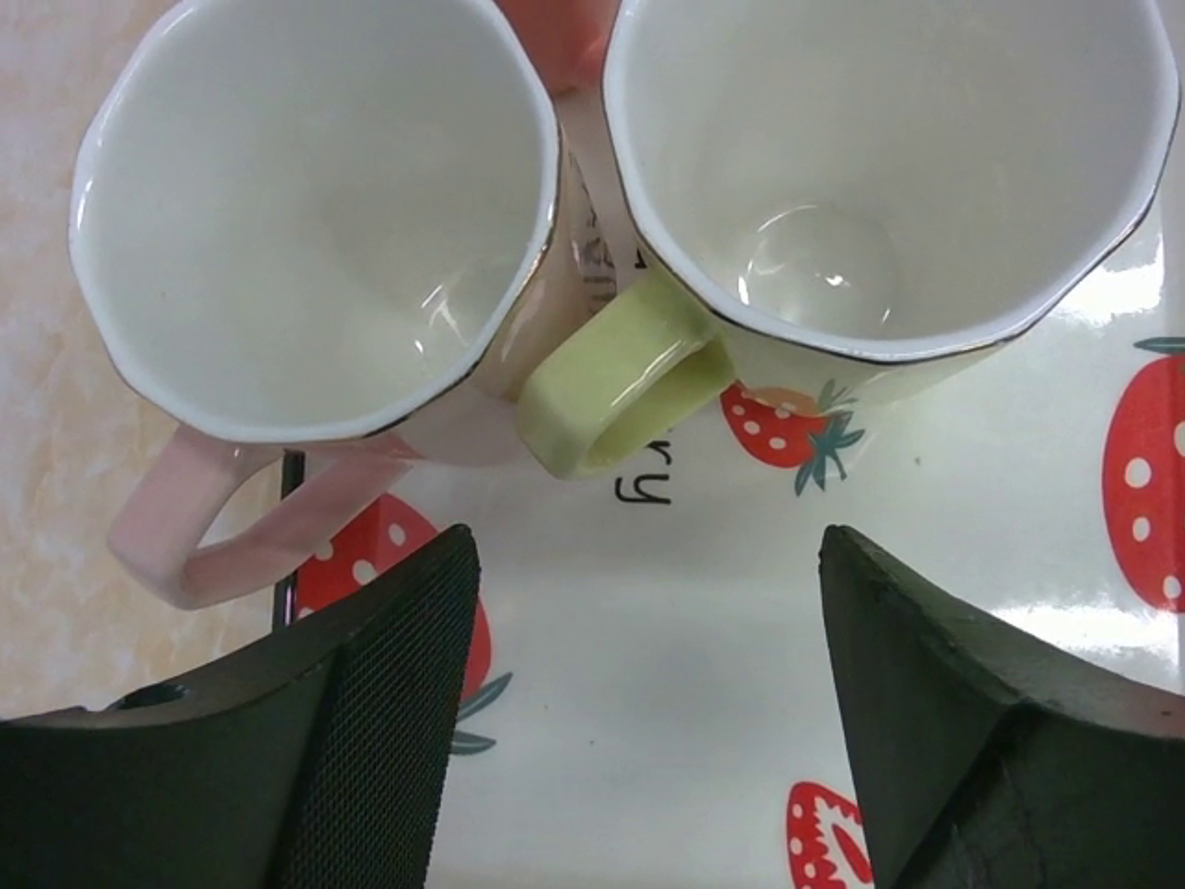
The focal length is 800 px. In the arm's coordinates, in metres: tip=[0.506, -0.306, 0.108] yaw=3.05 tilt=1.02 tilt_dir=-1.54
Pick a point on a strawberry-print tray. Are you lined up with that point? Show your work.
Strawberry-print tray: at (1069, 480)
Where the gripper would land if it went straight down: (700, 551)
Offset right in the image: about 0.100 m
Offset up in the image: about 0.019 m
Image right, in the arm's axes = (cos(yaw), sin(yaw)) = (cos(3.05), sin(3.05)) = (-0.996, 0.091)
Image up, in the arm's axes = (-sin(yaw), cos(yaw)) = (-0.091, -0.996)
Move = offset right * image right + offset up * image up = 0.100 * (-0.996, 0.091) + 0.019 * (-0.091, -0.996) = (-0.101, -0.010) m
Goal = tip + move = (0.506, -0.306) + (-0.101, -0.010) = (0.405, -0.316) m
Length of the move = sqrt((-0.101)^2 + (-0.010)^2) = 0.101 m
Lined up (within 0.02 m)? 0.101 >= 0.02, so no
